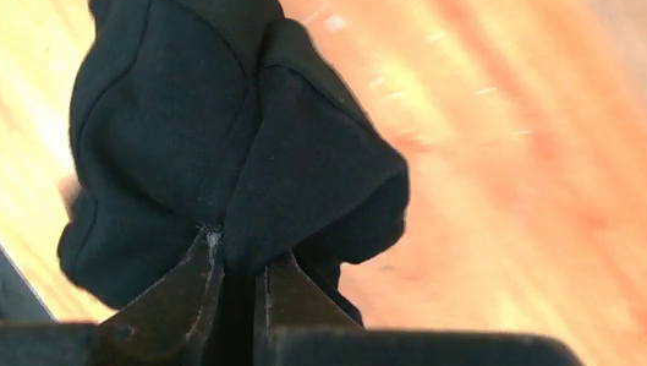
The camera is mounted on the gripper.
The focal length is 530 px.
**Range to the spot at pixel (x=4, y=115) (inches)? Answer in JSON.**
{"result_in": 10.0}

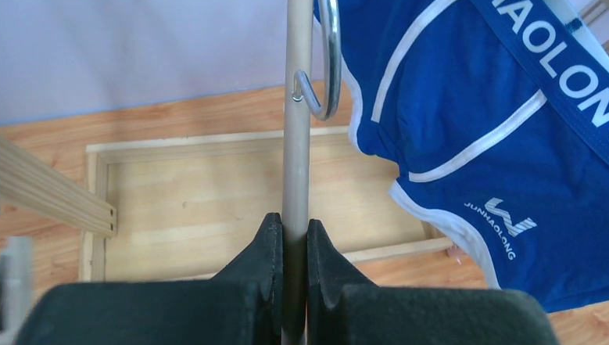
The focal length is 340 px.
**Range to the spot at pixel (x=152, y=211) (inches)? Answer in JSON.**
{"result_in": 21.1}

